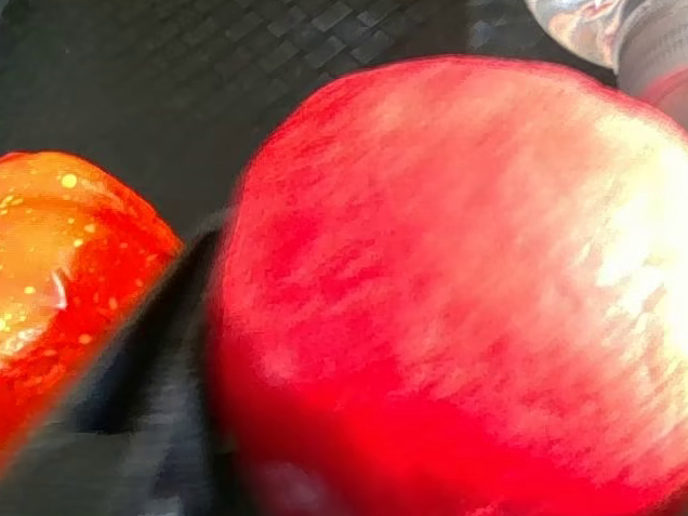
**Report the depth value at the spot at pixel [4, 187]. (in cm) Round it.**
13 centimetres

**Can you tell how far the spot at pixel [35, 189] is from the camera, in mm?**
131 millimetres

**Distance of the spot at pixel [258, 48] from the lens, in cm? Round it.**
24 centimetres

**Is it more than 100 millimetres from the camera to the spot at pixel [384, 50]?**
Yes

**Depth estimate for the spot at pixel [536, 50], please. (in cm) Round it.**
20 centimetres

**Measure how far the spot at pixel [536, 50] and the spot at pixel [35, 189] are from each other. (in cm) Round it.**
14 centimetres

